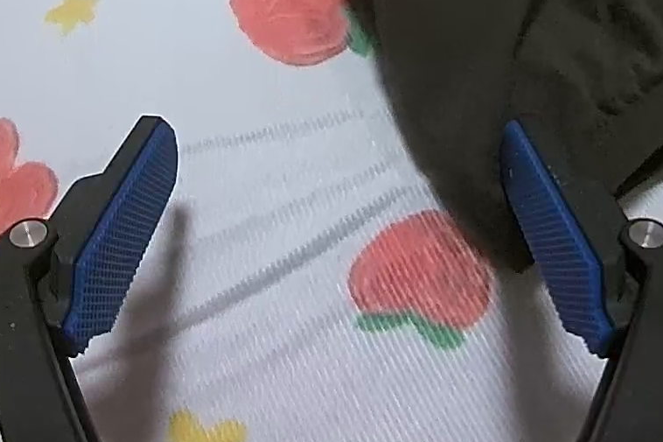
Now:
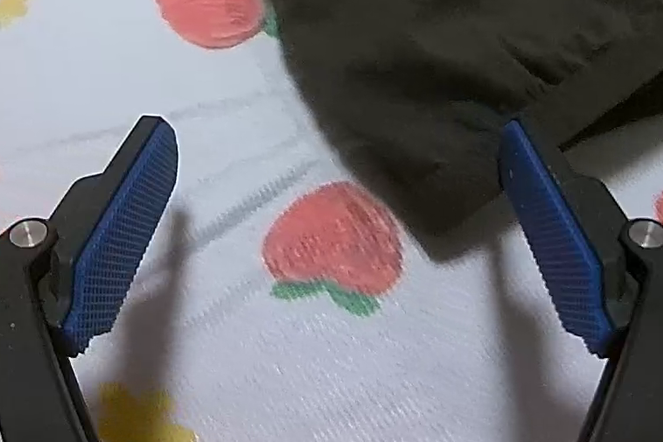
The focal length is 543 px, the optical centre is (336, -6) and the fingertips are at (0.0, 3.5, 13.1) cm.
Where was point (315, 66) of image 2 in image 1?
[401, 85]
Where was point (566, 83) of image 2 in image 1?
[628, 112]
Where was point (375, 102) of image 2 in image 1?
[453, 122]
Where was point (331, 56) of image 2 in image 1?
[413, 74]
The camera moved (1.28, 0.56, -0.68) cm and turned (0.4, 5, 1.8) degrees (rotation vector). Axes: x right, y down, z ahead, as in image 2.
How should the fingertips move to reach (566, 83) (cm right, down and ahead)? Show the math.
Same point in image 1: (628, 112)
Lens distortion: too large to triangulate
Depth by eye ≈ 13.8 cm
Right of the camera ≈ 6.3 cm
Down from the camera ≈ 2.5 cm
From the fingertips = (right, down, depth) - fingertips = (6.3, 2.5, 13.8) - (0.0, 3.5, 13.1) = (6.3, -1.0, 0.7) cm
Between the fingers? no
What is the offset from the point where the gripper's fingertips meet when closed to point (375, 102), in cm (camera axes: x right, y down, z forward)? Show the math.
Same point in image 1: (453, 122)
Lens distortion: too large to triangulate
Depth by eye ≈ 13.7 cm
Right of the camera = (x - centre x) · depth / focal length = (375 - 336) · 13.7 / 543 = 1.0 cm
Down from the camera = (y - centre y) · depth / focal length = (102 - (-6)) · 13.7 / 543 = 2.7 cm
From the fingertips = (right, down, depth) - fingertips = (1.0, 2.7, 13.7) - (0.0, 3.5, 13.1) = (1.0, -0.8, 0.6) cm
Between the fingers? maybe
